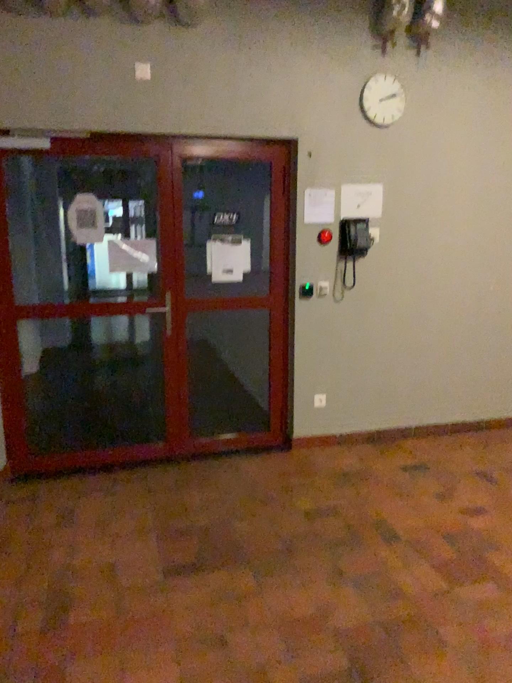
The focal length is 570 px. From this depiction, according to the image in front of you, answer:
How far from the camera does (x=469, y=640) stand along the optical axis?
2209mm

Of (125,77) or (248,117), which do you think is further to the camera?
(248,117)

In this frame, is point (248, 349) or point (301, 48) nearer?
point (301, 48)

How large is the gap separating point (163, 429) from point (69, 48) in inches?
98.5

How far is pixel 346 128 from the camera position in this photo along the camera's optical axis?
3.69 meters

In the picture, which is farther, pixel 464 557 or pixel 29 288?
pixel 29 288

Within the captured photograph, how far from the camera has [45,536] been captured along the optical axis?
295 cm

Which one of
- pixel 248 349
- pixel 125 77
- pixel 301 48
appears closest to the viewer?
pixel 125 77

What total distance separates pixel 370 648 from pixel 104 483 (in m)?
2.00

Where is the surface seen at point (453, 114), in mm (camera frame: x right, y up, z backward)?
(1349, 1490, -3863)

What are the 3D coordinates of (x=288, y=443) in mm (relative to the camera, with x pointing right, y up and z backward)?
(235, -775, -4043)

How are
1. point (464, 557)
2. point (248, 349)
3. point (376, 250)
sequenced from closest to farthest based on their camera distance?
point (464, 557) → point (376, 250) → point (248, 349)

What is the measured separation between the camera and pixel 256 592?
248 centimetres

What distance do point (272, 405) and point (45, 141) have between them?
2190mm

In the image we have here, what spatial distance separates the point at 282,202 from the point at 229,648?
2566 mm

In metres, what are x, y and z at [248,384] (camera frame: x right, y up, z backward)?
(-0.06, -0.44, -4.99)

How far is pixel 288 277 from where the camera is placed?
375cm

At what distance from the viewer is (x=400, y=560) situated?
108 inches

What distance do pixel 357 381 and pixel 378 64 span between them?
2.12 meters

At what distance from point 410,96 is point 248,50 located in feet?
3.70

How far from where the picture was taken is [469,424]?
4.39m

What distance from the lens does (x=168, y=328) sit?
148 inches

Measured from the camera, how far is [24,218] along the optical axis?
3.45 metres
